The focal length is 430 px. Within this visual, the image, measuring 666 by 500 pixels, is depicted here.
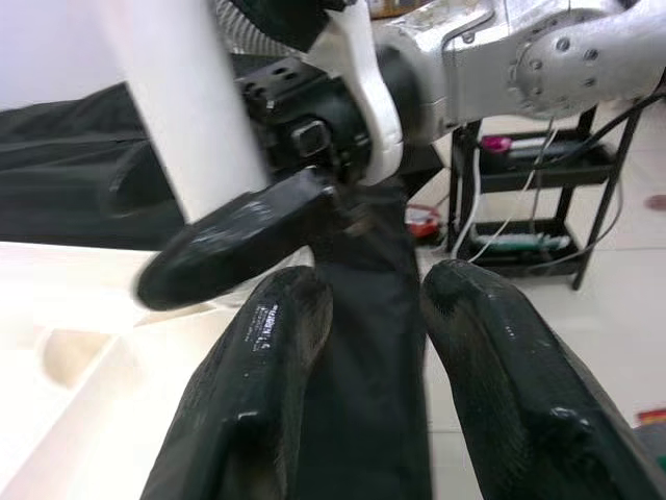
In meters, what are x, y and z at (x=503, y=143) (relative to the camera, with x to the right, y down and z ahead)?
(0.344, -0.224, 0.879)

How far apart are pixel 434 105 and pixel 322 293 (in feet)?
0.392

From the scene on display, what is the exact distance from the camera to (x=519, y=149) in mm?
875

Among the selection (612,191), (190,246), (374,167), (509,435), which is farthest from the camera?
(612,191)

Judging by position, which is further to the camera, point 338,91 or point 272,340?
point 338,91

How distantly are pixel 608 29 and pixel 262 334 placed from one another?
0.182 m

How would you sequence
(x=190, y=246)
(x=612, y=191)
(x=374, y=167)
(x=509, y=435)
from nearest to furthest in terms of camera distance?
(x=509, y=435) < (x=190, y=246) < (x=374, y=167) < (x=612, y=191)

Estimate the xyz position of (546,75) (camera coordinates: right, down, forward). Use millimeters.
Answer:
(87, -73, 174)

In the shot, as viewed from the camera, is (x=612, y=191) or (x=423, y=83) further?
(x=612, y=191)

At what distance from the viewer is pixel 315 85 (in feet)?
0.495

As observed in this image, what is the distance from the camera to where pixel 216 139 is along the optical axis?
143 mm

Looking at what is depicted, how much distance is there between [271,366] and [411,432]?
0.156 m

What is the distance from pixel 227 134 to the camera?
0.477 feet

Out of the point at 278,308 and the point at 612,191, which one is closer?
the point at 278,308

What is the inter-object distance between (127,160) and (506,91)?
162 millimetres

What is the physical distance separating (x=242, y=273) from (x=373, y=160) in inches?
2.82

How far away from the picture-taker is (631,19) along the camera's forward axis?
163mm

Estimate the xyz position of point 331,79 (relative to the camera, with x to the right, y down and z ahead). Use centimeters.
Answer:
(-0.2, -6.2, 15.2)

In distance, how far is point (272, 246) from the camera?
4.89 inches

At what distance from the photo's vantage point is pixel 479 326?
0.231 ft

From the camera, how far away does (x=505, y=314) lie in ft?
0.224

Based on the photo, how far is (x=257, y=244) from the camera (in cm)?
12.1
